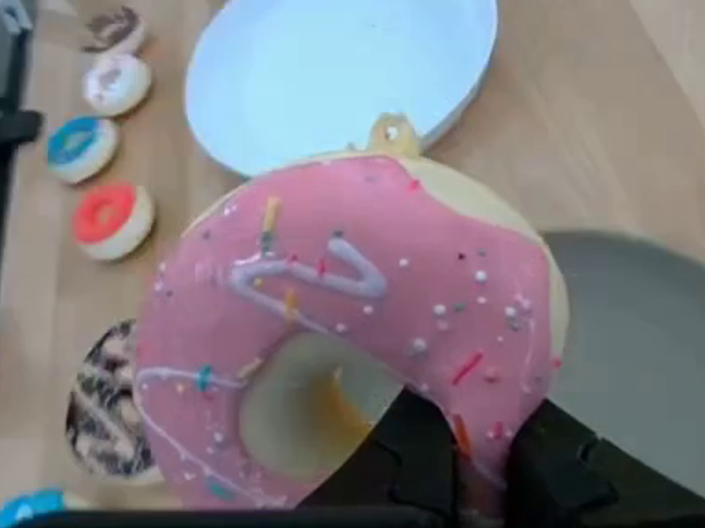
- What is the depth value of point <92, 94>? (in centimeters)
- It's roughly 42.0 centimetres from the lens.
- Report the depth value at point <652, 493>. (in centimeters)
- Depth: 5.6 centimetres.
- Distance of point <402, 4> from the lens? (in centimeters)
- Looks like 36.3 centimetres.
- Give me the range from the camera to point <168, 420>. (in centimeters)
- It's about 10.4 centimetres away.
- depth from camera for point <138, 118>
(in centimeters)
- Roughly 41.6 centimetres.
